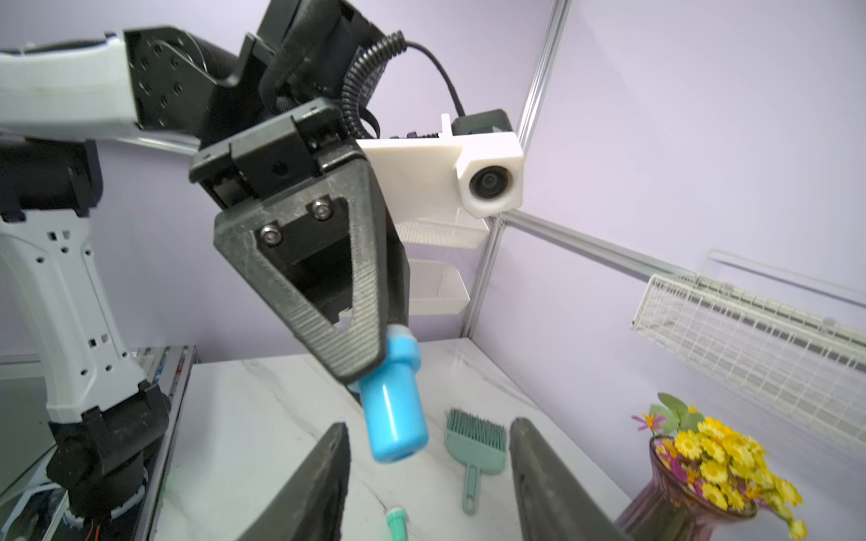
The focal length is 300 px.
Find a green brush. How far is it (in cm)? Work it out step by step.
Position in the image: (473, 445)
Edge pixels: (473, 514), (476, 416)
Apparent size = √((476 − 473)² + (514 − 416)²) = 98 px
Physical size ≈ 17.8 cm
Distance from the camera = focal length × physical size ÷ apparent size = 300 × 17.8 ÷ 98 = 54.5 cm
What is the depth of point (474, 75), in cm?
73.3
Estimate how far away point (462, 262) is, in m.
0.913
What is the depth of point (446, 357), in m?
0.843
